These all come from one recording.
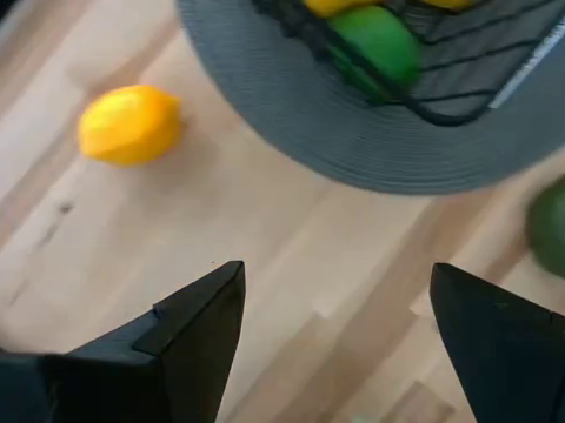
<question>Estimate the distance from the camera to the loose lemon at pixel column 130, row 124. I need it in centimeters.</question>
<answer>24.5</answer>
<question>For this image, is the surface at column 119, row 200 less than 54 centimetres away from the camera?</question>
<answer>Yes.</answer>
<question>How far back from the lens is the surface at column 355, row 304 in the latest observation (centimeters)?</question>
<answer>29.2</answer>
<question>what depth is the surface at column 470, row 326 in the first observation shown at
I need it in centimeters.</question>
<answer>8.3</answer>
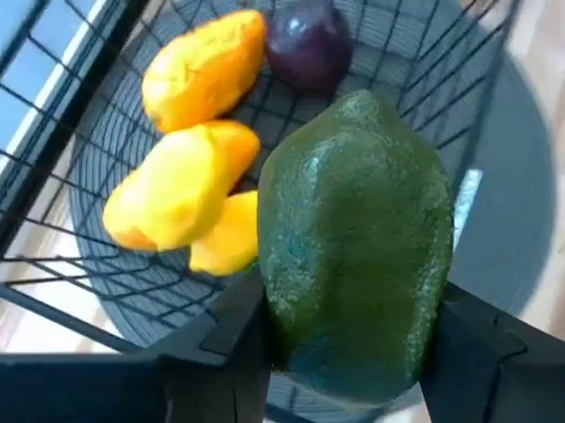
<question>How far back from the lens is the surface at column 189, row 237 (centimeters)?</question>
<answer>21.1</answer>
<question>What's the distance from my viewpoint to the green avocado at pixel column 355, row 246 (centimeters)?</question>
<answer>7.4</answer>
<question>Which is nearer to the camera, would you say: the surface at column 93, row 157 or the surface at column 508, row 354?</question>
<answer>surface at column 508, row 354</answer>
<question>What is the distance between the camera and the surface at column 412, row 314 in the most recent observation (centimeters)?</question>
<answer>7.6</answer>
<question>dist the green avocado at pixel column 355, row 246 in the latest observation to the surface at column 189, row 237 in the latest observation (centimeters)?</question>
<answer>15.2</answer>
